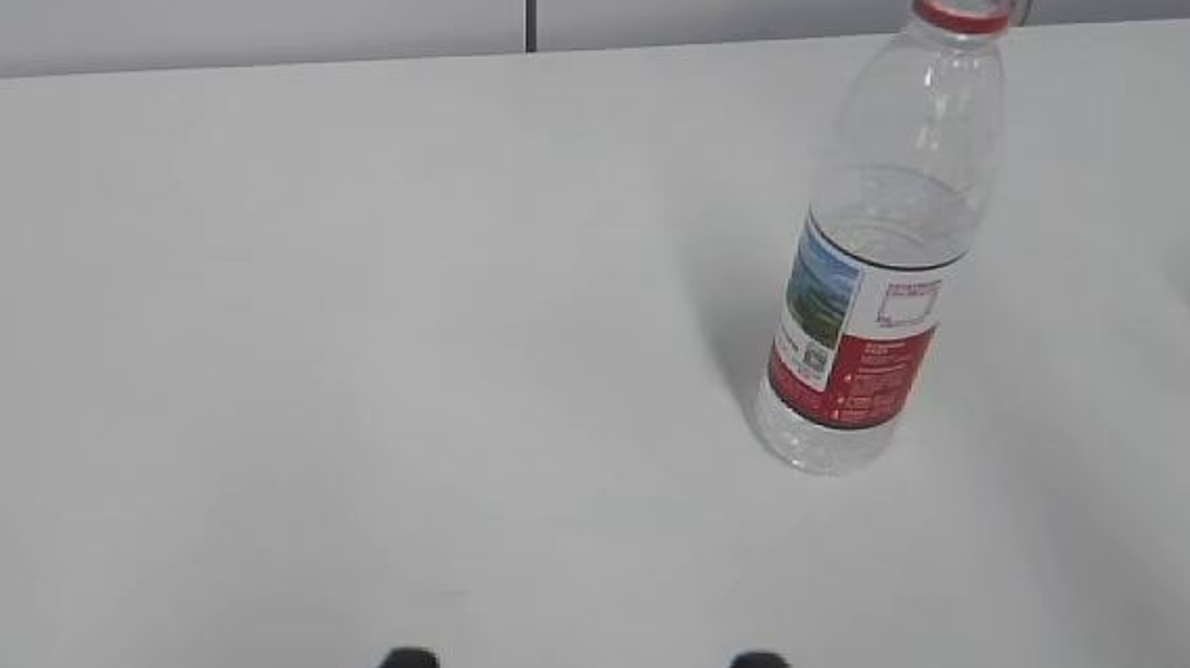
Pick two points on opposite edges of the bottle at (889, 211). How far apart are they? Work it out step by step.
Real size ≈ 6.0 cm
Opposite edges: (812, 182), (973, 243)
Size in pixels = √((973 - 812)² + (243 - 182)²) = 172 px
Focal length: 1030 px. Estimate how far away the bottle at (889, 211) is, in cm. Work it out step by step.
Depth = focal length × real size / size in pixels = 1030 × 6.0 / 172 = 35.9 cm
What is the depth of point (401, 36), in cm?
70.2
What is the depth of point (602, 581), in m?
0.41
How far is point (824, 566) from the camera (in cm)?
42.4
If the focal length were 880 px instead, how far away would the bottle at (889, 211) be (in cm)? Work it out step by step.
Depth = focal length × real size / size in pixels = 880 × 6.0 / 172 = 30.7 cm
